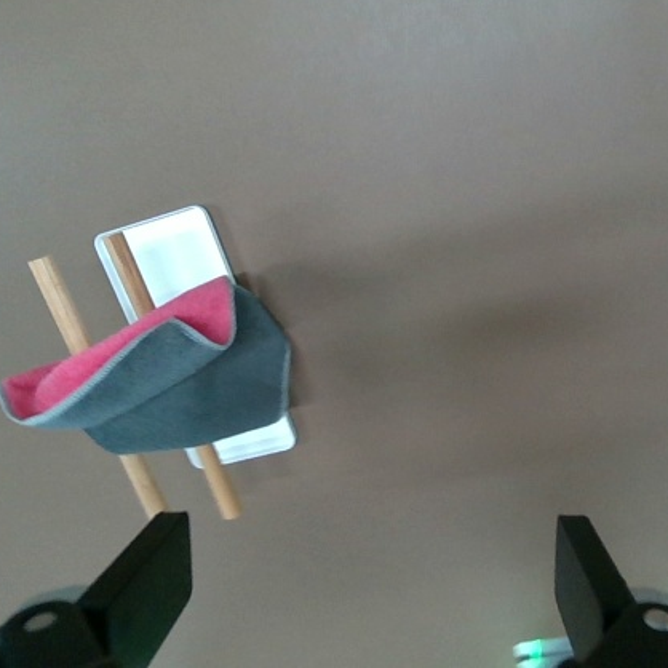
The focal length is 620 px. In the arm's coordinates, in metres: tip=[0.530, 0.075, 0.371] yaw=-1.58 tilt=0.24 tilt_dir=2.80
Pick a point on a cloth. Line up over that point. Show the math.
Cloth: at (195, 373)
Going straight down, the gripper lands at: (439, 226)
Error right in the image ≈ -0.178 m
Error up in the image ≈ -0.091 m
Image right, in the arm's axes = (cos(yaw), sin(yaw)) = (cos(-1.58), sin(-1.58)) = (-0.009, -1.000)
Image up, in the arm's axes = (-sin(yaw), cos(yaw)) = (1.000, -0.009)
Move = error right × image right + error up × image up = -0.178 × (-0.009, -1.000) + (-0.091) × (1.000, -0.009) = (-0.089, 0.179) m
New position = tip + move = (0.530, 0.075) + (-0.089, 0.179) = (0.441, 0.254) m
Length of the move = √((-0.089)² + 0.179²) = 0.200 m
Lined up already (within 0.02 m)? 0.200 ≥ 0.02, so no
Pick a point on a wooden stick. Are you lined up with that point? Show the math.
Wooden stick: at (47, 275)
Going straight down, the gripper lands at: (439, 226)
Error right in the image ≈ -0.255 m
Error up in the image ≈ -0.004 m
Image right, in the arm's axes = (cos(yaw), sin(yaw)) = (cos(-1.58), sin(-1.58)) = (-0.009, -1.000)
Image up, in the arm's axes = (-sin(yaw), cos(yaw)) = (1.000, -0.009)
Move = error right × image right + error up × image up = -0.255 × (-0.009, -1.000) + (-0.004) × (1.000, -0.009) = (-0.002, 0.255) m
New position = tip + move = (0.530, 0.075) + (-0.002, 0.255) = (0.528, 0.330) m
Length of the move = √((-0.002)² + 0.255²) = 0.255 m
Lined up (within 0.02 m)? 0.255 ≥ 0.02, so no
